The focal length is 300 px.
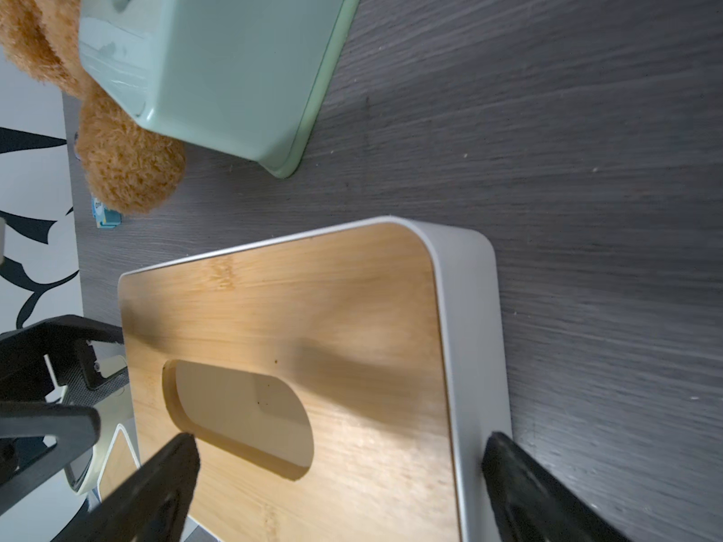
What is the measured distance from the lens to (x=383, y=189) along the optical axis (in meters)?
0.19

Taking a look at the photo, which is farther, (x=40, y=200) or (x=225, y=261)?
(x=40, y=200)

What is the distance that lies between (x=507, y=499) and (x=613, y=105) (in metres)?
0.14

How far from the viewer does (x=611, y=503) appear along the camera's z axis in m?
0.14

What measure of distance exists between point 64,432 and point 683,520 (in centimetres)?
25.9

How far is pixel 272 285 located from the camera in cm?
10.8

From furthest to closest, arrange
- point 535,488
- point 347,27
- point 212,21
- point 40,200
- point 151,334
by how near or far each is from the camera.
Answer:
point 40,200
point 347,27
point 151,334
point 212,21
point 535,488

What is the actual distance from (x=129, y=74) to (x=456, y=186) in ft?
0.58

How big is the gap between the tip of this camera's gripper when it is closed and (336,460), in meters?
0.008

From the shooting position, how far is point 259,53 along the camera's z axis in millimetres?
169

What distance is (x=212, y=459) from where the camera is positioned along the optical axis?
13.9 centimetres

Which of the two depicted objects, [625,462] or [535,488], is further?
[625,462]

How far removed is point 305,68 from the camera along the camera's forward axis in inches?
7.61

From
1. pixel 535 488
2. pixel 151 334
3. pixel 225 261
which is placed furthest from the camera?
pixel 151 334

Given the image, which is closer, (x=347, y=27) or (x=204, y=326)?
(x=204, y=326)

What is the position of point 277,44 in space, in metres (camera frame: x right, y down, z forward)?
(-0.049, -0.121, 0.173)

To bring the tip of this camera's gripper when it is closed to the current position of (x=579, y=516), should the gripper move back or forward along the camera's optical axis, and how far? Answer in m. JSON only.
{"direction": "back", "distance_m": 0.030}

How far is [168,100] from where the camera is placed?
14.8cm

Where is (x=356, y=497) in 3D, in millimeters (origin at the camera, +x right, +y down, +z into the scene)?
(-2, 67, 95)

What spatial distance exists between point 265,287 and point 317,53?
0.16m

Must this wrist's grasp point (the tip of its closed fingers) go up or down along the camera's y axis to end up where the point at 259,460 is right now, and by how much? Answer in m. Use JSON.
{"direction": "down", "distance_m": 0.023}

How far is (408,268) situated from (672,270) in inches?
4.59

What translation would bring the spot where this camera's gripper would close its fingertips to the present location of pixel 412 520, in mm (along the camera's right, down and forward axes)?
(19, 14, -9)

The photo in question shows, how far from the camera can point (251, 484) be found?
0.12 meters

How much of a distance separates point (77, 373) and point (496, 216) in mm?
287

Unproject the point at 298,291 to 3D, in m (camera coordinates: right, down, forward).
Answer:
(-0.022, 0.007, 0.102)

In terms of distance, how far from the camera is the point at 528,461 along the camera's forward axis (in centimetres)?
8.1
